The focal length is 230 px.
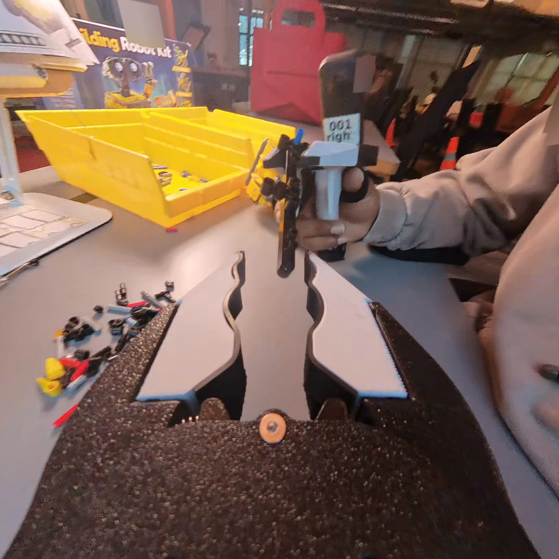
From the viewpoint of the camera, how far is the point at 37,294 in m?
0.23

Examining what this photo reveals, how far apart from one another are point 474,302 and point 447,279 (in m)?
0.05

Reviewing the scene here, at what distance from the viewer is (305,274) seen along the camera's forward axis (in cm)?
14.1

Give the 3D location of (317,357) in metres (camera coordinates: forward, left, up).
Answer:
(0.073, -0.012, -0.024)

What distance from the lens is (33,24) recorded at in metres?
0.24

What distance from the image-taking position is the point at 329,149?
0.16 metres

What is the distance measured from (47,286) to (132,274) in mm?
77

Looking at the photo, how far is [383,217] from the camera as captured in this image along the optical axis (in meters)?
0.30

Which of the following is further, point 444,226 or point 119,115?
point 119,115

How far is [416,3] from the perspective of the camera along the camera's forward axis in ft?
13.95

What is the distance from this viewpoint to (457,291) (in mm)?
406

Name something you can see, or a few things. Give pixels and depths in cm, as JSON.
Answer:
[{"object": "red bag", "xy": [287, 69], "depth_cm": 85.7}, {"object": "assembly", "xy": [287, 235], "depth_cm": 14.8}, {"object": "kit box", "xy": [130, 78], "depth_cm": 49.6}, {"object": "yellow bin", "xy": [121, 157], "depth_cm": 30.1}]

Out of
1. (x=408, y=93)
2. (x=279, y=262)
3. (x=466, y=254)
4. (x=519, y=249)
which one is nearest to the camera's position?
(x=279, y=262)

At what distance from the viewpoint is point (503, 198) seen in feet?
1.02

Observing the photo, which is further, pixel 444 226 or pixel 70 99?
pixel 70 99

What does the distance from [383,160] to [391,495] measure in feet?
2.40

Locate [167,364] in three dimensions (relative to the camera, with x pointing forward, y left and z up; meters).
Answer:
(0.071, 0.034, -0.025)
